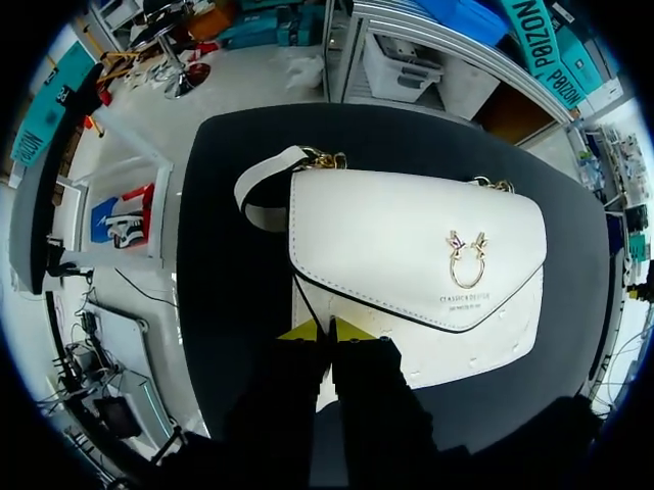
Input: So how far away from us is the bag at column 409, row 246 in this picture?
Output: 0.111 m
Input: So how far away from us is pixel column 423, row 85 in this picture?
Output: 0.730 m
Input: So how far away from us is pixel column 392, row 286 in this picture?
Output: 0.109 m
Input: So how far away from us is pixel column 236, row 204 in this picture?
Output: 0.157 m
